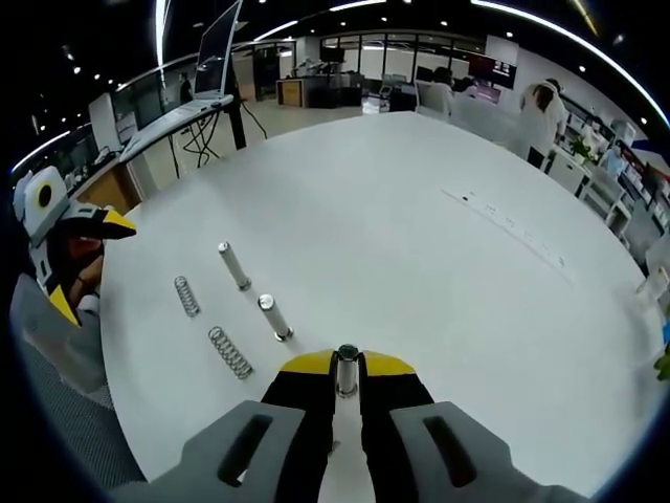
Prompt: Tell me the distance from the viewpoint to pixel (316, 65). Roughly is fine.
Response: About 371 cm.

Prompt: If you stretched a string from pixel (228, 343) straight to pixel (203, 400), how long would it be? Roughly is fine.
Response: I'd say 6 cm.

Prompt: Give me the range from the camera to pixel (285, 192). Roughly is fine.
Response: Estimated at 33 cm.

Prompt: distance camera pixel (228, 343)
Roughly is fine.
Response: Approximately 17 cm.

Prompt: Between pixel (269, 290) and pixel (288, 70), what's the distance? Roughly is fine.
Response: That's roughly 636 cm.

